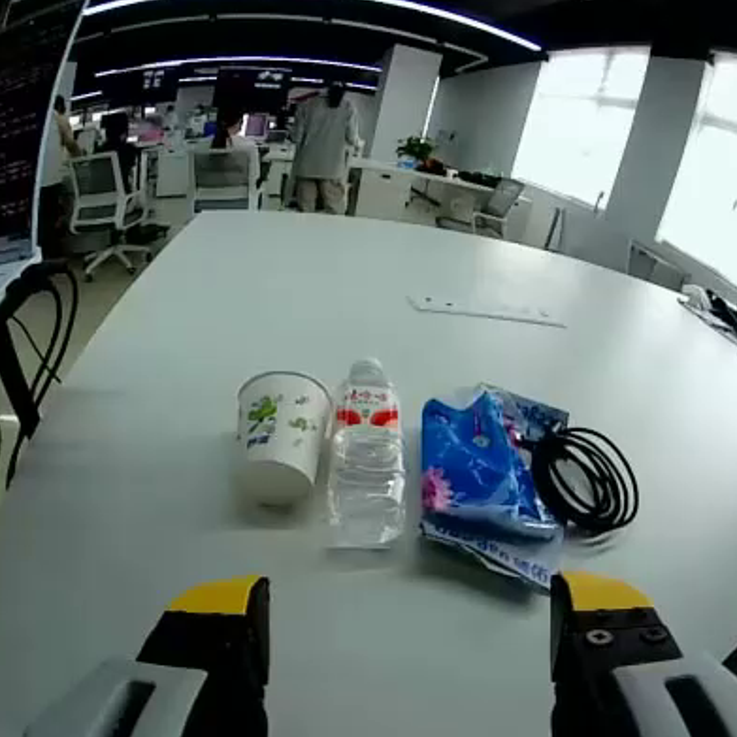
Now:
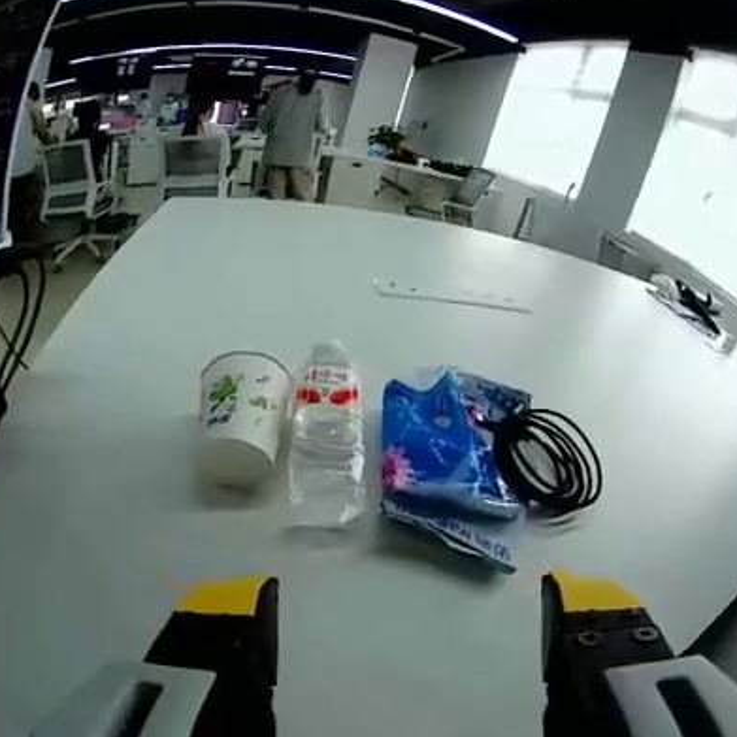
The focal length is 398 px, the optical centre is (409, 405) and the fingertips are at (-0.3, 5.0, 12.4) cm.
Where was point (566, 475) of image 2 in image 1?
[603, 495]
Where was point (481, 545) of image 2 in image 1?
[519, 567]
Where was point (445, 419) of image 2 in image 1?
[484, 439]
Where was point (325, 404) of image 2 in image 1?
[365, 425]
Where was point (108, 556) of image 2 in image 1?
[143, 573]
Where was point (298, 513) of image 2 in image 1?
[337, 534]
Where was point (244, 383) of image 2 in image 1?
[283, 404]
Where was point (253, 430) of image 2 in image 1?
[293, 452]
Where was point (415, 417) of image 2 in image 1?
[454, 437]
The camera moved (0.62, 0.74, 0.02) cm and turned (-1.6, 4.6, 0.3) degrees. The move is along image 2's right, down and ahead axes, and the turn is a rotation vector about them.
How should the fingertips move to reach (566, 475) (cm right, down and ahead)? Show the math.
Same point in image 1: (603, 495)
Lens distortion: too large to triangulate
Estimated depth ≈ 34.7 cm
Right of the camera ≈ 14.6 cm
Down from the camera ≈ 6.6 cm
Offset = (right, down, depth) − fingertips = (14.6, 6.6, 34.7) − (-0.3, 5.0, 12.4) = (14.9, 1.6, 22.3) cm
Would closing now pinch that exact spot? no
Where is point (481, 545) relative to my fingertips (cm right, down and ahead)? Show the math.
Same point in image 1: (519, 567)
Lens distortion: too large to triangulate
Estimated depth ≈ 25.6 cm
Right of the camera ≈ 4.9 cm
Down from the camera ≈ 9.5 cm
Offset = (right, down, depth) − fingertips = (4.9, 9.5, 25.6) − (-0.3, 5.0, 12.4) = (5.2, 4.5, 13.2) cm
Would closing now pinch that exact spot? no
